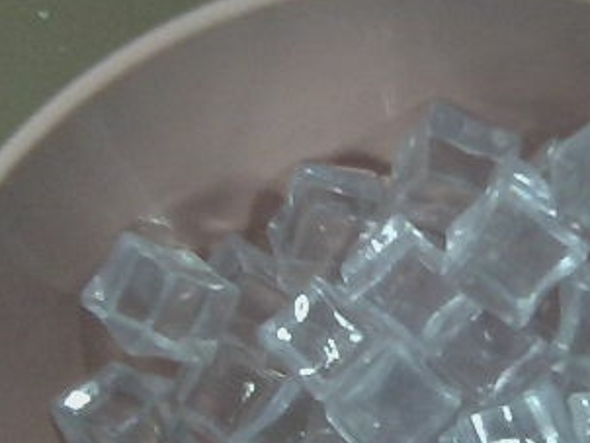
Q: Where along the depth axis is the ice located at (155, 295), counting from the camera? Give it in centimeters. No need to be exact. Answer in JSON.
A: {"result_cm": 19}
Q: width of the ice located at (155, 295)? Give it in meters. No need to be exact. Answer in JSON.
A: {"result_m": 0.03}
